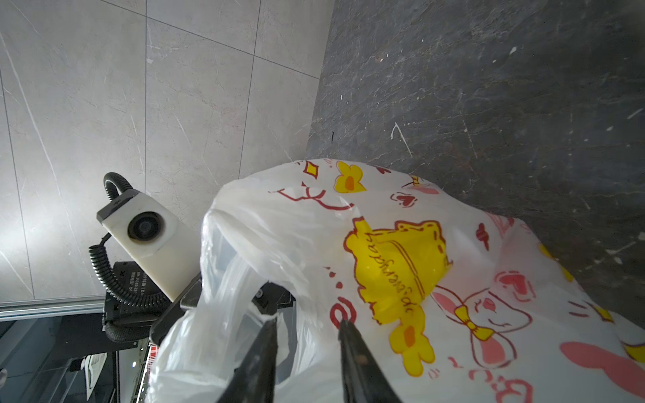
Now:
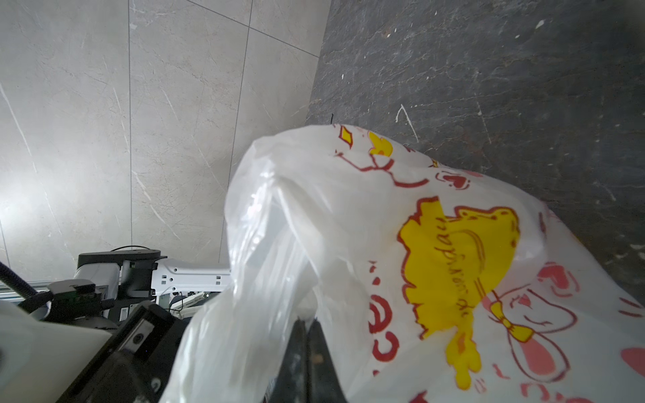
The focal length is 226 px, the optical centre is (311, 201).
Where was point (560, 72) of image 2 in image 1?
[533, 92]
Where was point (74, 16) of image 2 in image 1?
[99, 55]
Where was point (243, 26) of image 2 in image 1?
[248, 55]
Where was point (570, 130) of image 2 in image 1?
[545, 145]
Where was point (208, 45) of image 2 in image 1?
[217, 74]
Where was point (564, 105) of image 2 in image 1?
[538, 122]
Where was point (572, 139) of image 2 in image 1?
[548, 153]
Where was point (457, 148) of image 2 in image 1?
[447, 163]
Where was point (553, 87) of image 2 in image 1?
[528, 106]
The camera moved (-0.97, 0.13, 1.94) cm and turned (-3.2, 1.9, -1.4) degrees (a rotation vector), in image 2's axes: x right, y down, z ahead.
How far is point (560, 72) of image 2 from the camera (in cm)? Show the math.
Match in image 1: (533, 92)
Lens distortion: small, but non-square pixels can throw off triangulation
Estimated depth ~ 19.4 cm
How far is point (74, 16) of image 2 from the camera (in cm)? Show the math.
Match in image 1: (99, 55)
Lens distortion: small, but non-square pixels can throw off triangulation
Estimated depth ~ 45.4 cm
